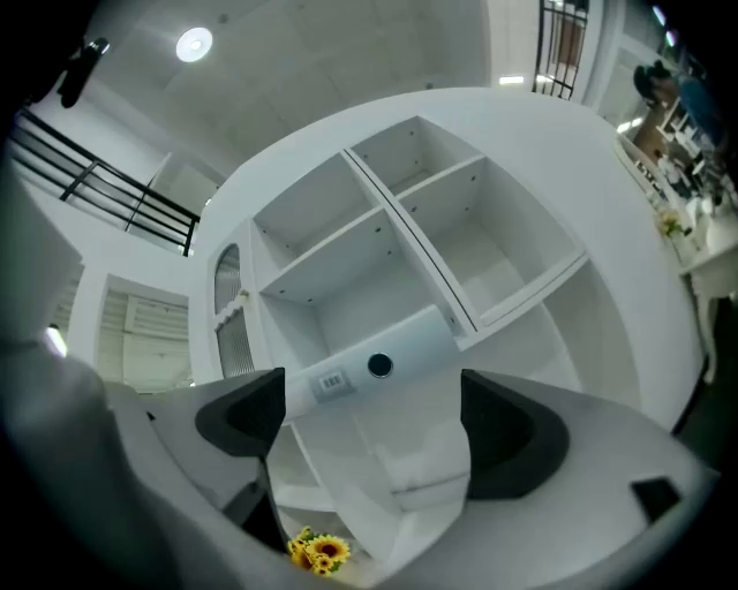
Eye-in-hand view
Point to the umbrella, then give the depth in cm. Not in view
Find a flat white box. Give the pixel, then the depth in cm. x=371, y=363, 19 centimetres
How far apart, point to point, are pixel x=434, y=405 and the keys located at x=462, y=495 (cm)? Keys not found
